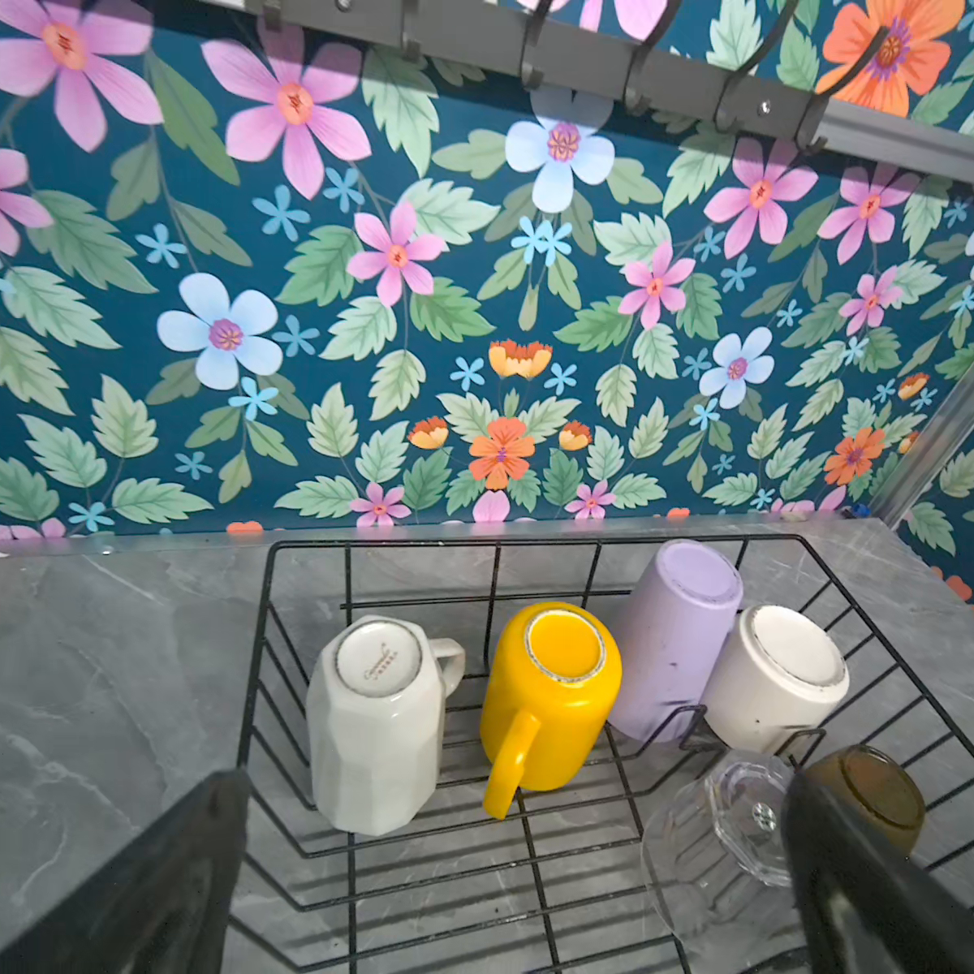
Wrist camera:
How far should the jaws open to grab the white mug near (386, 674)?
approx. 0.075 metres
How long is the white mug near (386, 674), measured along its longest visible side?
approx. 0.121 metres
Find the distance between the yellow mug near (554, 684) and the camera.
approx. 0.319 metres
